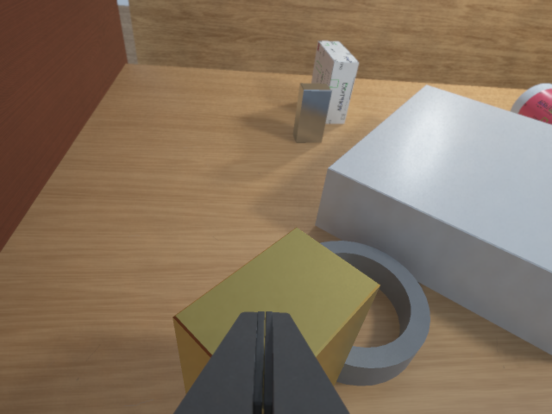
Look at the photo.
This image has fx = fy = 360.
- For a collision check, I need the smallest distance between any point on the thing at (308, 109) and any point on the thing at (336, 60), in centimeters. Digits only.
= 3
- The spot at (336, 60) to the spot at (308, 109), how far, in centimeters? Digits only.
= 7
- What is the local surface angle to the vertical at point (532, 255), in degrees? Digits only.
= 90
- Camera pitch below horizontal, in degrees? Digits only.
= 41
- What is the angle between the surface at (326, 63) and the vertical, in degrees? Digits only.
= 0
